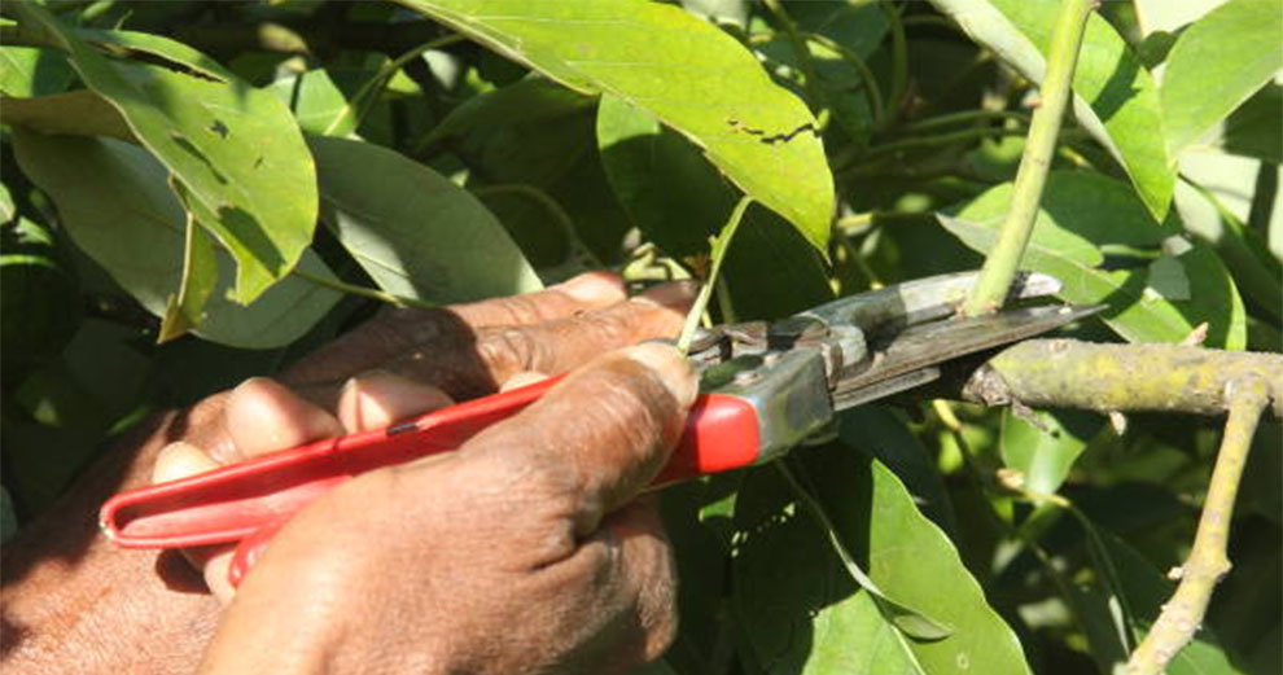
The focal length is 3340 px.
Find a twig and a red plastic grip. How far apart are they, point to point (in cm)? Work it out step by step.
Twig: at (1205, 537), depth ≈ 63.9 cm
Red plastic grip: at (364, 452), depth ≈ 69.5 cm
Difference across the image ≈ 16.6 cm
Depth difference = 69.5 - 63.9 = 5.6 cm
Straight-line distance = √(difference across the image² + depth difference²) = √(16.6² + 5.6²) = 17.5 cm
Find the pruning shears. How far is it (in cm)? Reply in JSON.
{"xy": [722, 420], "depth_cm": 68.7}
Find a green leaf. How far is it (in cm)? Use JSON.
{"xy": [153, 237], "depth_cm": 78.4}
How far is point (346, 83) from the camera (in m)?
0.855
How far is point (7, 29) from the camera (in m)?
0.741
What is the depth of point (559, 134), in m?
0.878
